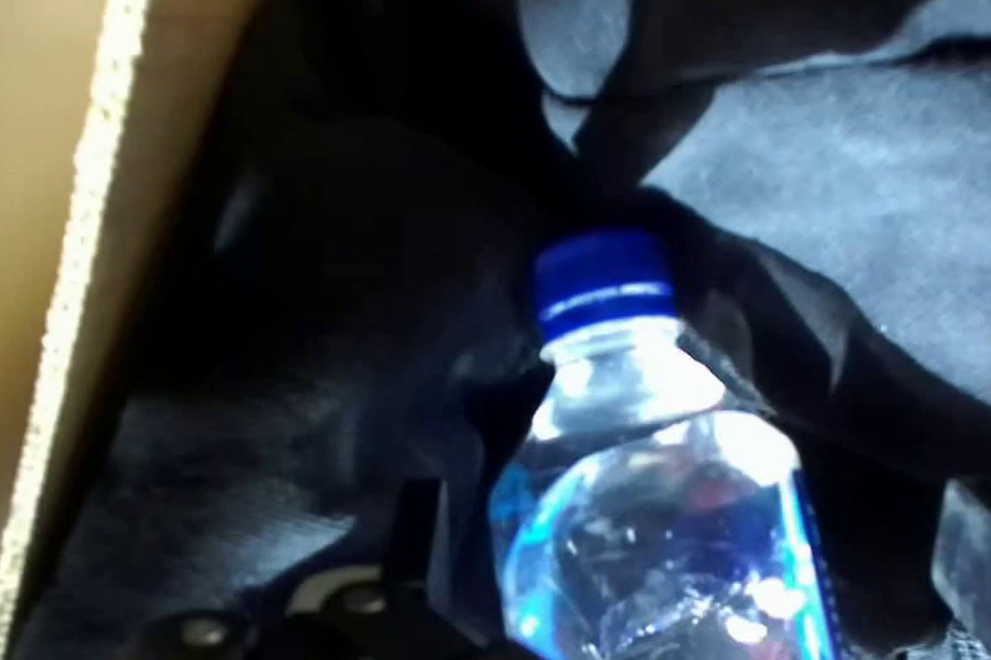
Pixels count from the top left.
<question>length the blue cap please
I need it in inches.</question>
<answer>Roughly 1 inch</answer>
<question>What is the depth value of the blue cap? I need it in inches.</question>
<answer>Roughly 7 inches</answer>
